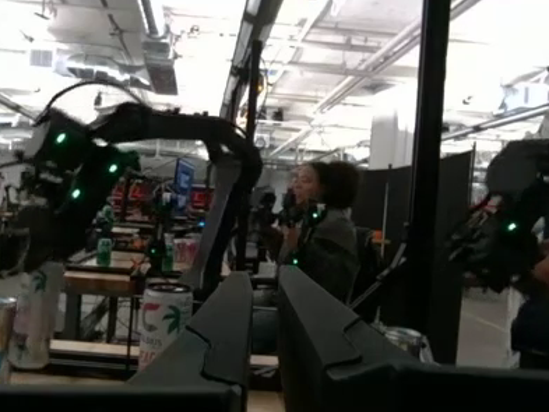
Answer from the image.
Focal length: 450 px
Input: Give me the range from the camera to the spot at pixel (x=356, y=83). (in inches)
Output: Roughly 202.8 inches.
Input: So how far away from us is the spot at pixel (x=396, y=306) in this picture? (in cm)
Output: Roughly 83.2 centimetres.
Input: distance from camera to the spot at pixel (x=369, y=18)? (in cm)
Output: Roughly 409.0 centimetres.
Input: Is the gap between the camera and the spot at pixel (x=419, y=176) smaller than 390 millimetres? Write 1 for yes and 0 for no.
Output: 0
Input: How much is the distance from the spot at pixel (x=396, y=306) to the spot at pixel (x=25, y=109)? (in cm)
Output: Roughly 533.4 centimetres.
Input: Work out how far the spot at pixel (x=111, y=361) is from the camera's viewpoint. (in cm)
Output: Roughly 76.4 centimetres.
